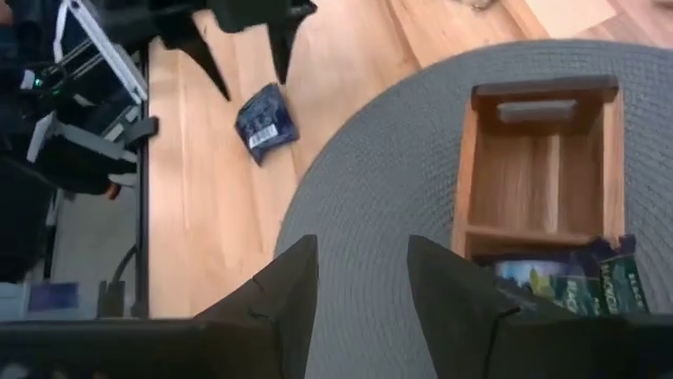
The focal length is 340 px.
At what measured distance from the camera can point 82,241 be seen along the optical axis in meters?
1.78

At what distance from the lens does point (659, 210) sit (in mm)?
195

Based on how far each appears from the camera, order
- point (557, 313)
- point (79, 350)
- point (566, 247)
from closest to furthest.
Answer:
point (79, 350) < point (557, 313) < point (566, 247)

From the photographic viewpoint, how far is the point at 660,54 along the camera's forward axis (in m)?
0.22

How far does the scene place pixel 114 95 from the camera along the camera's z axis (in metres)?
0.53

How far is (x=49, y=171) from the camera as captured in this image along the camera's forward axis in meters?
1.18

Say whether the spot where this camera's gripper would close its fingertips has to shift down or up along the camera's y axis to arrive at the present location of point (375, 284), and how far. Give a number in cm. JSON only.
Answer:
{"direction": "down", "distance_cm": 5.0}

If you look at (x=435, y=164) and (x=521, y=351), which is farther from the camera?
(x=435, y=164)

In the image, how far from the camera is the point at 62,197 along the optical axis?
6.597 feet

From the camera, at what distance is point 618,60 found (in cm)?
22.8

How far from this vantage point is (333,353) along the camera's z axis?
0.819 ft

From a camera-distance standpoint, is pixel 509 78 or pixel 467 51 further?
pixel 467 51

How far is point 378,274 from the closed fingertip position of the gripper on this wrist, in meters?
0.15

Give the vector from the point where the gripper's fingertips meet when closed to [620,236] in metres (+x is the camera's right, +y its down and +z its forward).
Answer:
(0.123, 0.002, 0.047)

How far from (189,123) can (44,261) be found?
2.03 meters

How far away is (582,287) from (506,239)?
0.04 metres

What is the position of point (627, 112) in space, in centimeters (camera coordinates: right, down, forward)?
(18.9, -5.1, 21.7)

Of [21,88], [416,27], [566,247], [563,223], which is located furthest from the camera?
[21,88]

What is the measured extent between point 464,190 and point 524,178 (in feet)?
0.18

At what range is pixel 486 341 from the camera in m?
0.06

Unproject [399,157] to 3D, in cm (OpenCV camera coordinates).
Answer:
(5.3, -2.8, 27.5)

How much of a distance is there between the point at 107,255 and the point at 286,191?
1726 millimetres

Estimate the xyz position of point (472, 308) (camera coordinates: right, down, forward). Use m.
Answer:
(0.028, 0.023, 0.068)

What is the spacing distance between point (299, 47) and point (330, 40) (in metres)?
0.04

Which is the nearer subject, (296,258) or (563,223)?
(296,258)

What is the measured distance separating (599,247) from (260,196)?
0.26m

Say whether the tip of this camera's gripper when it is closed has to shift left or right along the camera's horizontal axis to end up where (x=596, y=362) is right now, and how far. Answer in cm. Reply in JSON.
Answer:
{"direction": "right", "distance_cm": 2.1}
